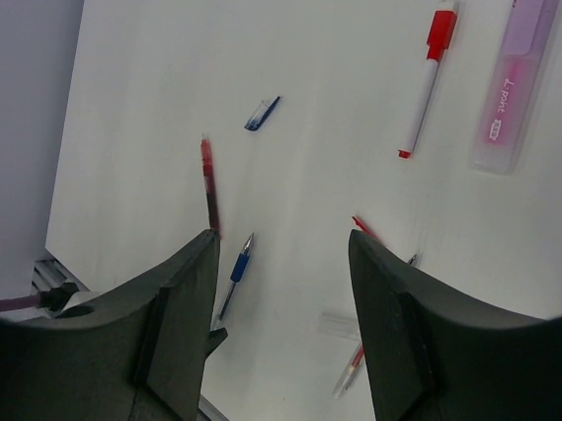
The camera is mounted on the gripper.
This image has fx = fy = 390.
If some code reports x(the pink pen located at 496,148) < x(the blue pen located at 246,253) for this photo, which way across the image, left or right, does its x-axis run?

left

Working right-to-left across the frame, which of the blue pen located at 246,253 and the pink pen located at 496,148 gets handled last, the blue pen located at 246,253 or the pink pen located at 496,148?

the blue pen

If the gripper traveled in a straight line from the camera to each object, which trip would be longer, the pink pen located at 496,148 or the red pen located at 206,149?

the red pen

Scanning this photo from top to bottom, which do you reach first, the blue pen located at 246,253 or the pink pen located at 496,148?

the pink pen

